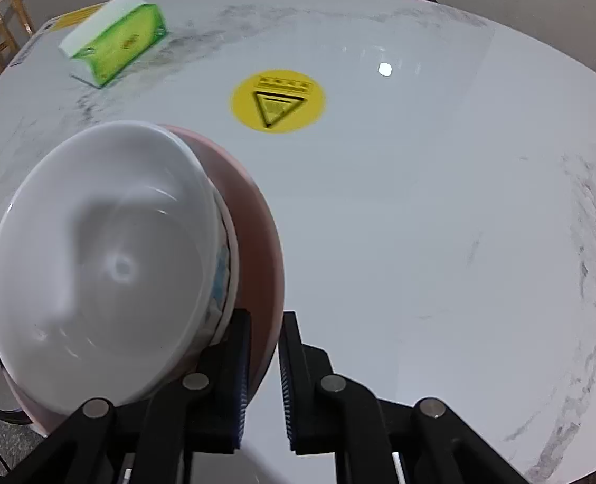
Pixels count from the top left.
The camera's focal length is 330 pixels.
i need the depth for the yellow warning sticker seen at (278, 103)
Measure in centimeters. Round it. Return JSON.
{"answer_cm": 32}
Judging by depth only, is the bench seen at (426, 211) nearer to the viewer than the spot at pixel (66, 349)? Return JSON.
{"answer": false}
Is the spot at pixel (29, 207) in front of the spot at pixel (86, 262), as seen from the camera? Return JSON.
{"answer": true}
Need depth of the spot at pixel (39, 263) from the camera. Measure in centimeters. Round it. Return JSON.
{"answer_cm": 12}
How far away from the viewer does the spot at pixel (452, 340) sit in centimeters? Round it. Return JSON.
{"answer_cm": 23}
